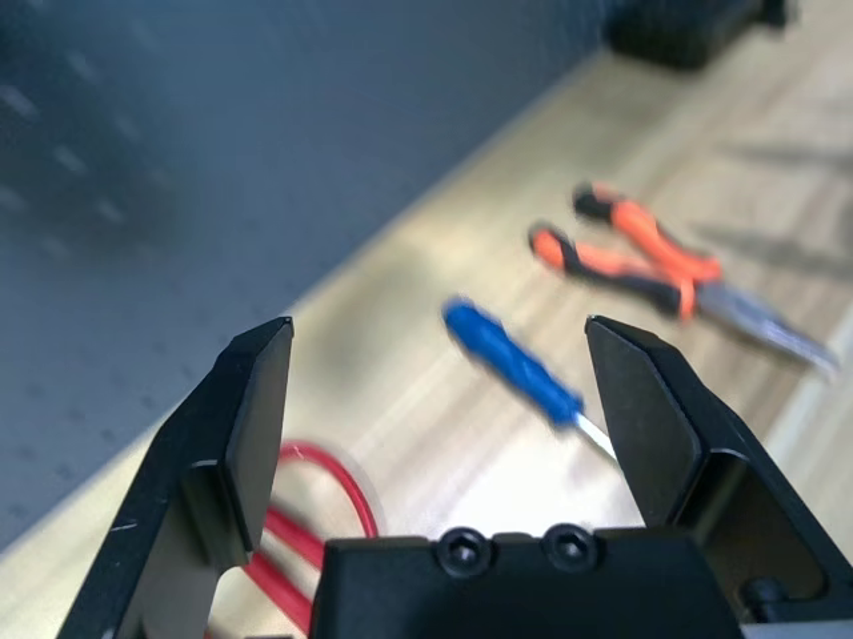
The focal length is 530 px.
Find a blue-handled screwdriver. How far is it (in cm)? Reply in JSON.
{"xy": [477, 332], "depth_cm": 28.1}
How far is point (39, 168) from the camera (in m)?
0.19
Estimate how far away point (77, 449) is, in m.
0.25
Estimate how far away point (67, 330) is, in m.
0.22
